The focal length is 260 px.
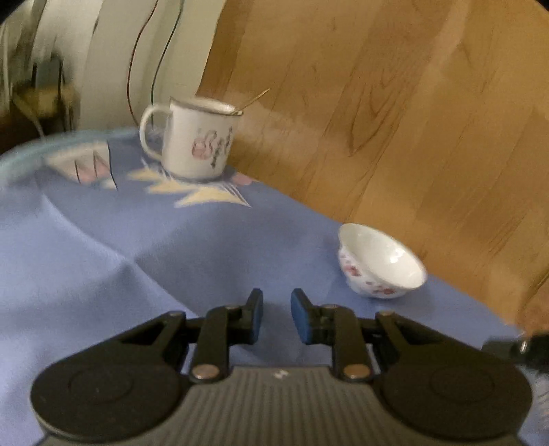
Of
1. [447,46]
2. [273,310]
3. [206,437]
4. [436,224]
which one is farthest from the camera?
[436,224]

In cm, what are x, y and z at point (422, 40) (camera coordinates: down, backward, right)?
(-26.0, -22.7, 19.0)

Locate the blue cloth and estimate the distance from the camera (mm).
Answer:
(103, 247), 135 mm

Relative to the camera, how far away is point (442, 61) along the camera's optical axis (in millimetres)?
231

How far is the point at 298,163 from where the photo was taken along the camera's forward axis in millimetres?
356

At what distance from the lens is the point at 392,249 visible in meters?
0.241

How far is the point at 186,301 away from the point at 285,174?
260 millimetres

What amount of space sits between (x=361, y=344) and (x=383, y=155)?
1.030 feet

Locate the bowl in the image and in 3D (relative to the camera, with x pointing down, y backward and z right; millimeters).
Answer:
(381, 262), at (27, -239, 99)

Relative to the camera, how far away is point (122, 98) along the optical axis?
1.241 ft

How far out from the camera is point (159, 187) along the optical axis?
23.4 cm

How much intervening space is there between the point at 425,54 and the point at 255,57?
24.5 centimetres

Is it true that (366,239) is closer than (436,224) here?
Yes

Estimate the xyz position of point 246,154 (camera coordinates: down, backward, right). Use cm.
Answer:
(-12.0, -36.3, -5.1)

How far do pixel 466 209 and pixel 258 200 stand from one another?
0.302 metres

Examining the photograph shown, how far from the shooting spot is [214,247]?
0.182 metres

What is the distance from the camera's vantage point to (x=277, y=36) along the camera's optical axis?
0.955 feet

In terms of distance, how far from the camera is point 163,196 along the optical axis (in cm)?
22.1

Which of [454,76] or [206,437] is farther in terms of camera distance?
[454,76]

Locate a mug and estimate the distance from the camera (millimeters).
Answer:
(197, 139), 247 millimeters
